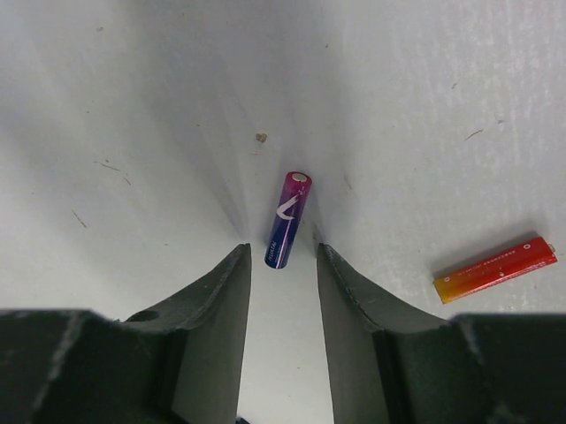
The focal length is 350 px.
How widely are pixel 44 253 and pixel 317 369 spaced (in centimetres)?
16.3

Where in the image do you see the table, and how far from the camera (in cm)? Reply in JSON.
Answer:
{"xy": [133, 106], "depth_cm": 13.4}

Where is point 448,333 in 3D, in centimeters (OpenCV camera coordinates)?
(1.8, 1.3, 3.8)

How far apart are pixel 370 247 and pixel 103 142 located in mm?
121

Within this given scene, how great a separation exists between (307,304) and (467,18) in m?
0.130

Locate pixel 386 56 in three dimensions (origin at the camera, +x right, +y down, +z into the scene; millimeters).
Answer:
(31, -50, 109)

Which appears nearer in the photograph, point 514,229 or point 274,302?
point 514,229

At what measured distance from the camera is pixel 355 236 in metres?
0.145

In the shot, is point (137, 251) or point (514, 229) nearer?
point (514, 229)

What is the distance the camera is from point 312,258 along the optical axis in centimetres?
15.5

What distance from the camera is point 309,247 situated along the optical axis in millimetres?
152

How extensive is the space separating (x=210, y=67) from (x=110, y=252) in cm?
11.1

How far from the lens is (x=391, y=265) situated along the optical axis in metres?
0.149

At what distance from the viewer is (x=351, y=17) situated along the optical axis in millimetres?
105

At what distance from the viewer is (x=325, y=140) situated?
0.415 feet

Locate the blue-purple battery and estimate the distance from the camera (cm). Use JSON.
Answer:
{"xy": [288, 218], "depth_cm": 13.6}

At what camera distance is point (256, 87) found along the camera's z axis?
0.121 metres

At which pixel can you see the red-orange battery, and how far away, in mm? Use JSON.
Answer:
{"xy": [495, 268], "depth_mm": 131}

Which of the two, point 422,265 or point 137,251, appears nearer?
point 422,265

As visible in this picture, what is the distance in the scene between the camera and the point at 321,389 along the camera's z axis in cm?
20.2
